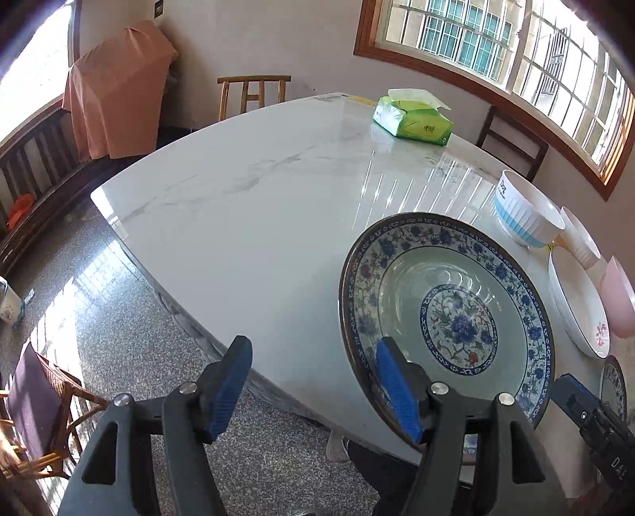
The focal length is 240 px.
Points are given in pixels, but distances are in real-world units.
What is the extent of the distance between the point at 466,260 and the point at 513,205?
0.400 ft

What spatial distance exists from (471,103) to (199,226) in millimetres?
1210

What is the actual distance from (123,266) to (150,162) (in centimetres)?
103.2

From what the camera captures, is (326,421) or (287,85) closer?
(326,421)

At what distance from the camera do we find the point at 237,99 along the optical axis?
1.179 m

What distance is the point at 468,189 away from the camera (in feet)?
0.966

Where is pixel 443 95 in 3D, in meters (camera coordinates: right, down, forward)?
(0.597, -0.816, 0.766)

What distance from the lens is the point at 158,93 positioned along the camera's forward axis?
3.856ft

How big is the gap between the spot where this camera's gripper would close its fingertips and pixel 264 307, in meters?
0.041

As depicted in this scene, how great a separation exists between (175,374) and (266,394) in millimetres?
818

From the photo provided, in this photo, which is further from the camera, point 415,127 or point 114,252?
point 114,252

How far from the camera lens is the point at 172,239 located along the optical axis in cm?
17.9

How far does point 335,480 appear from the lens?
0.577m

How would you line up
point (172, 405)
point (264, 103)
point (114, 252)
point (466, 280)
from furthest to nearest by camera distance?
point (264, 103), point (114, 252), point (466, 280), point (172, 405)

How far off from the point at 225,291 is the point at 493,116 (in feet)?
4.062

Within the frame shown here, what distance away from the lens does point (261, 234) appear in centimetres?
19.1

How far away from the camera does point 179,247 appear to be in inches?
6.89

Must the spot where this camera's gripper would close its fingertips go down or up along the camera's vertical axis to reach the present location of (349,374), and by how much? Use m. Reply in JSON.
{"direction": "down", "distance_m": 0.023}

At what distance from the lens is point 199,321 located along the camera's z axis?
5.57 inches

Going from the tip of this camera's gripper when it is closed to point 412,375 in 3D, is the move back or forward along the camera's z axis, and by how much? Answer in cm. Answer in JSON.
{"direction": "back", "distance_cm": 4.9}

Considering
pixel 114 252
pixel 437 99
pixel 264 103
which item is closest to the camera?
pixel 437 99

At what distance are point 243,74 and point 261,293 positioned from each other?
1.676m

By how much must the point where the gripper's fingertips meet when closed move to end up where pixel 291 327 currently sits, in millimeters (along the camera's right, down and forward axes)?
(-13, -2, 16)

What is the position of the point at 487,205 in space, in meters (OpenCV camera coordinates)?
(0.255, -0.101, 0.278)

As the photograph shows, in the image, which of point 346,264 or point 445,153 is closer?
point 346,264

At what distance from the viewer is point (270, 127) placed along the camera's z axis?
33.7cm

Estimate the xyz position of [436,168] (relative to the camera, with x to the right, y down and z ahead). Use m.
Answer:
(0.189, -0.162, 0.314)
